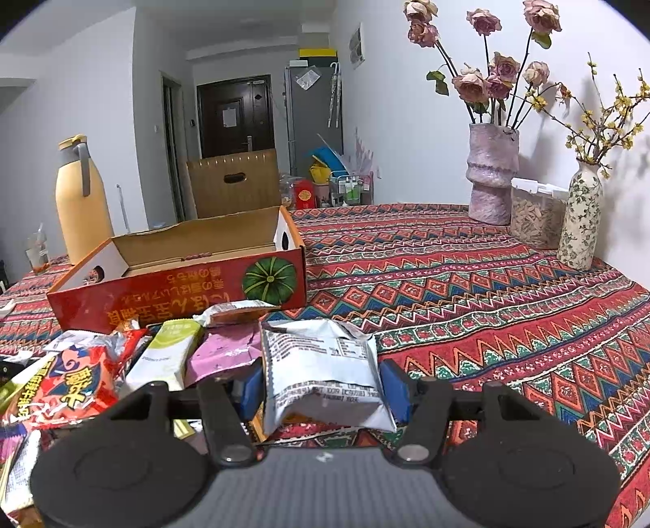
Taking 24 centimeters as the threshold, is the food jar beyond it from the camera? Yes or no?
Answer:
Yes.
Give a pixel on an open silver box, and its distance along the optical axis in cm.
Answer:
I can't see the open silver box here.
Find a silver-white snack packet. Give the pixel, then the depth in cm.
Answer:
(325, 369), 11.5 centimeters
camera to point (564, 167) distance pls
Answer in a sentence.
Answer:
It's 47.5 centimeters away.
